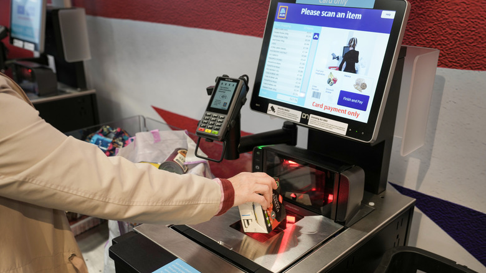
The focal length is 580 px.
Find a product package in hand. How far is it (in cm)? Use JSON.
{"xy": [263, 215], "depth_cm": 131.2}
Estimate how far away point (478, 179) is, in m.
1.557
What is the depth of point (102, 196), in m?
1.119
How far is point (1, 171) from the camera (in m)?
1.064
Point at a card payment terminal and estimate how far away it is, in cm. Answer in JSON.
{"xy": [222, 108], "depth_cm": 146.3}
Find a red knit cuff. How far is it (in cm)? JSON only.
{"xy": [227, 196], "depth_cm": 122.8}
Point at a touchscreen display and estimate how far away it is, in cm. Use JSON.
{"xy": [326, 58], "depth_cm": 135.5}
